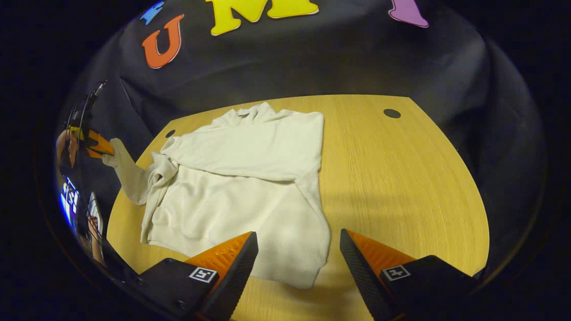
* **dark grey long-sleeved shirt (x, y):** Not in frame
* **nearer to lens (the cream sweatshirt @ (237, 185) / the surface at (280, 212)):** The surface at (280, 212)
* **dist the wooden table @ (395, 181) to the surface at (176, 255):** 452mm
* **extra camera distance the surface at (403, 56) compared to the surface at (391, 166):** 59mm
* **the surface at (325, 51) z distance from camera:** 410mm
